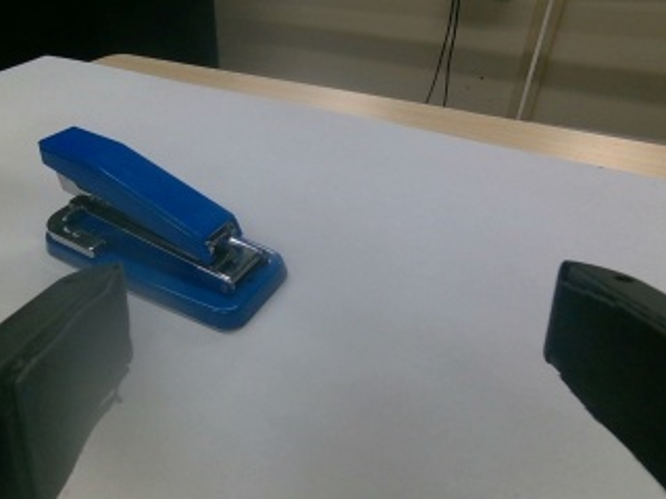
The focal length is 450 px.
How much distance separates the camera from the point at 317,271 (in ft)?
0.745

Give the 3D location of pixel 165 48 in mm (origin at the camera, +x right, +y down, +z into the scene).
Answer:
(-420, -504, 1098)

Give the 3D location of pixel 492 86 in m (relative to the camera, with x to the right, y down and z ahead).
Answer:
(0.463, -0.479, 1.361)

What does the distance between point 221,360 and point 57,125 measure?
0.996 ft

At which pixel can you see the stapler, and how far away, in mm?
(157, 225), 198 mm

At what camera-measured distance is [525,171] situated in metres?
0.303

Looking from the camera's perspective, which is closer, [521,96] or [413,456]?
[413,456]

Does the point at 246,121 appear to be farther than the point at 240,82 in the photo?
No

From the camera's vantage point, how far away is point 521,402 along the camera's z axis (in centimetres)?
17.3

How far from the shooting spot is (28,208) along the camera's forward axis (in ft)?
0.885

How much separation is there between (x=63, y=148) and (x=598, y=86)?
1408 millimetres

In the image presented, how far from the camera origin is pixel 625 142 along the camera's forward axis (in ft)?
1.256

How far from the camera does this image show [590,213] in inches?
10.47

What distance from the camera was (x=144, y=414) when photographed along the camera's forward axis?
0.539 ft

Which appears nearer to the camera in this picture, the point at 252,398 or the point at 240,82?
the point at 252,398

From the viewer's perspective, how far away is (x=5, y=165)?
314 mm

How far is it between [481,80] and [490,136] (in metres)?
1.090
